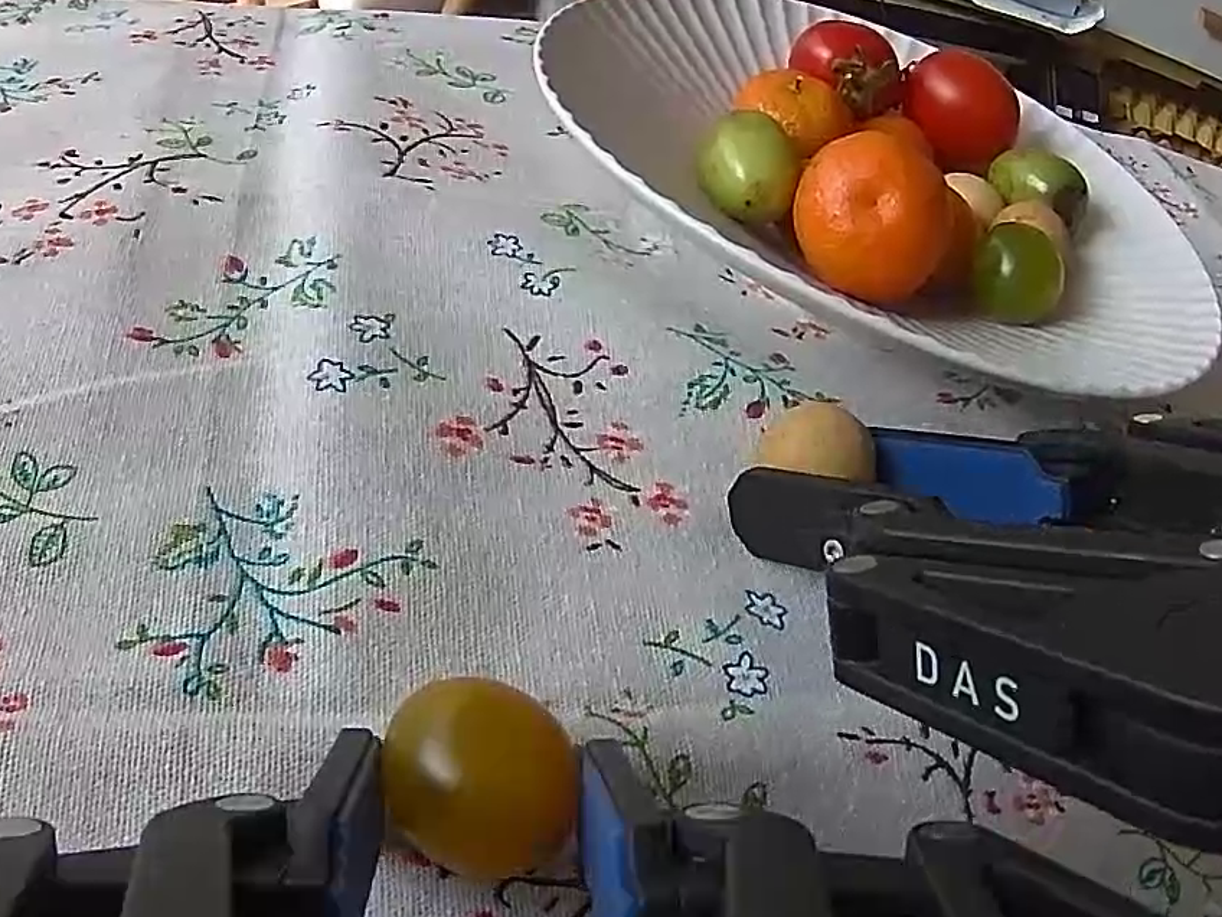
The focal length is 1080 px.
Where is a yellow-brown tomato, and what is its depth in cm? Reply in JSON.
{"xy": [480, 796], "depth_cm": 14.1}
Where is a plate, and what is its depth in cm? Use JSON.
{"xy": [627, 104], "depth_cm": 28.1}
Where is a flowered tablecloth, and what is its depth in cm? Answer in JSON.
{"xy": [51, 335], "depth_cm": 21.8}
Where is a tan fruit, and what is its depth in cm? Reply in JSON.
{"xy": [812, 443], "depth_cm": 20.6}
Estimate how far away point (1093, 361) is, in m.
0.231
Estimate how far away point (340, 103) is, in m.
0.301
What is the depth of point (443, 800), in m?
0.141
